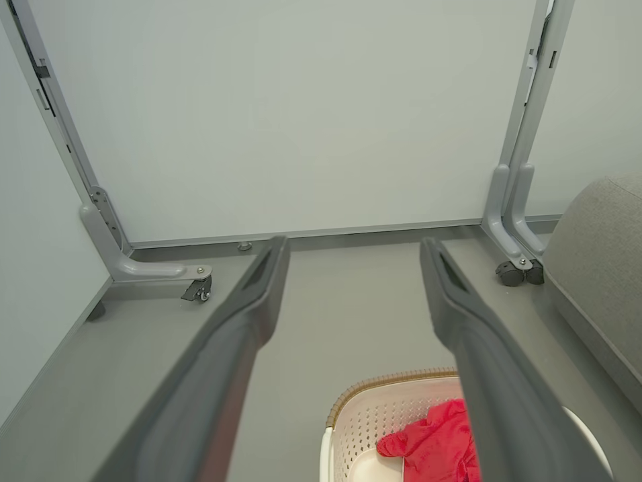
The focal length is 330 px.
Of point column 569, row 357 and point column 137, row 269, the one in front from the camera's view is point column 569, row 357.
A straight line from point column 137, row 269 to point column 569, row 357 would be 904 millimetres long.
In this photo, of point column 205, row 175 and point column 414, row 359, the more distant one is point column 205, row 175.
The distance from the camera to point column 72, row 299 comes out to 628 millimetres.
Point column 434, row 141 has a depth from the camera of 745 millimetres.
Point column 97, row 441 sits 550 millimetres from the camera.
